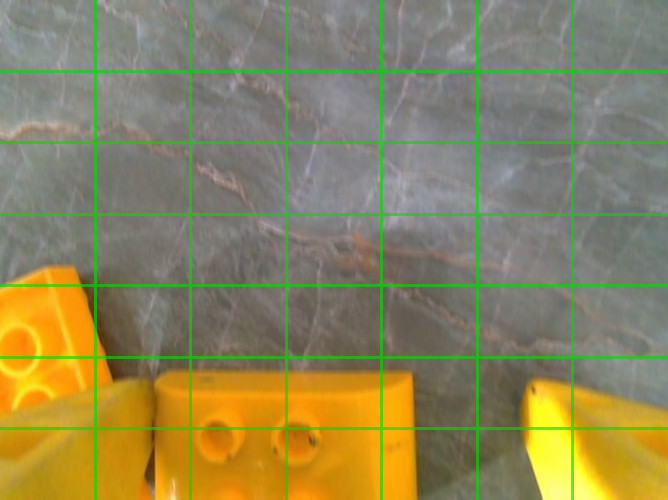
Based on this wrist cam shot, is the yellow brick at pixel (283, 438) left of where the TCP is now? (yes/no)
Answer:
Yes.
